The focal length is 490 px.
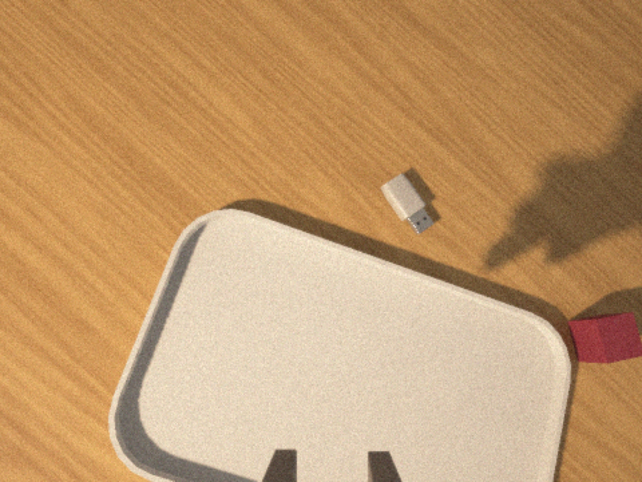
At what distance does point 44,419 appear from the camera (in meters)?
0.247

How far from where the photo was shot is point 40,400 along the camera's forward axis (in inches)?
9.78

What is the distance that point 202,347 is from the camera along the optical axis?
0.868ft

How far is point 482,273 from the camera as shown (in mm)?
305

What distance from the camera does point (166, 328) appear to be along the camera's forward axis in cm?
26.3

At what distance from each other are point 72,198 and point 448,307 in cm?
22.5

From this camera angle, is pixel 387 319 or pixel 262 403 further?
pixel 387 319

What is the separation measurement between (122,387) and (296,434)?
0.094 metres

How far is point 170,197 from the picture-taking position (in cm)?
28.1

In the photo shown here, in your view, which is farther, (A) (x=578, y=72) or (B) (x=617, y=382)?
(A) (x=578, y=72)

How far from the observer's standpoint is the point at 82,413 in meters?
0.251

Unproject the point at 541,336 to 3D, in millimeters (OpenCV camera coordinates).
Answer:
(134, 58, 301)

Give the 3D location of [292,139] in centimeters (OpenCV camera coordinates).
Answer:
(-1.8, -6.2, 30.1)

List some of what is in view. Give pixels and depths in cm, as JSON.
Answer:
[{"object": "plug", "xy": [407, 202], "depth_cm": 29.5}, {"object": "tray", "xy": [331, 367], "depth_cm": 27.5}, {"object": "block", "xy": [606, 338], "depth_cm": 28.3}]

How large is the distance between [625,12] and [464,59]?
0.462 feet

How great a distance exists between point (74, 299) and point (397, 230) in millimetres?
188

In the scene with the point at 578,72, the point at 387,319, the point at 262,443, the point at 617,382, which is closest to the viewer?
the point at 262,443

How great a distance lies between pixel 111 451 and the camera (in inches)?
9.82
